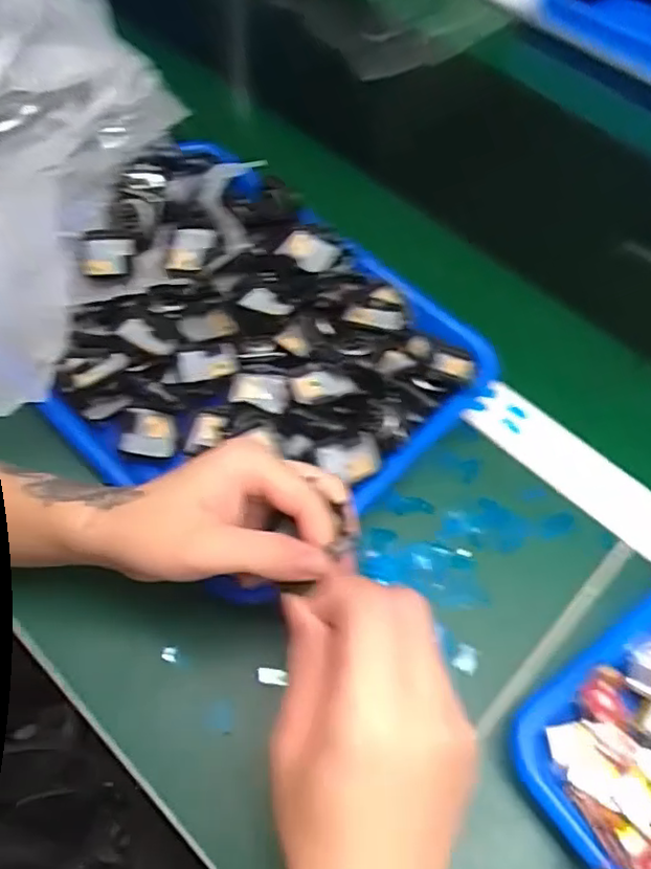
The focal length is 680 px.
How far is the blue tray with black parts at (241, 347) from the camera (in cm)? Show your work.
Endpoints: (124, 173), (454, 427)
Physical span ≈ 29.3 cm
Apparent span = √((454 - 124)² + (427 - 173)²) = 416 px
Distance from the camera = focal length × physical span / apparent span = 680 × 29.3 / 416 = 47.9 cm
